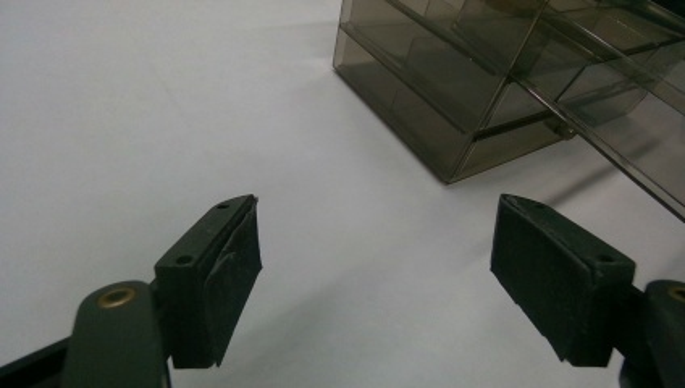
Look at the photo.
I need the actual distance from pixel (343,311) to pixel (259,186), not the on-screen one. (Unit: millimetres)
~75 mm
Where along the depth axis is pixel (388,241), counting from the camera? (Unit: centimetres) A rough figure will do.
~17 cm
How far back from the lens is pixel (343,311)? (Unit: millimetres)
~142 mm
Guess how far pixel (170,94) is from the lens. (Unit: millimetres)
~210 mm
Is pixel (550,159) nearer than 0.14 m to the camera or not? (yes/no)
no
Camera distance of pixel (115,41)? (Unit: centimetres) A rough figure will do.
~24 cm
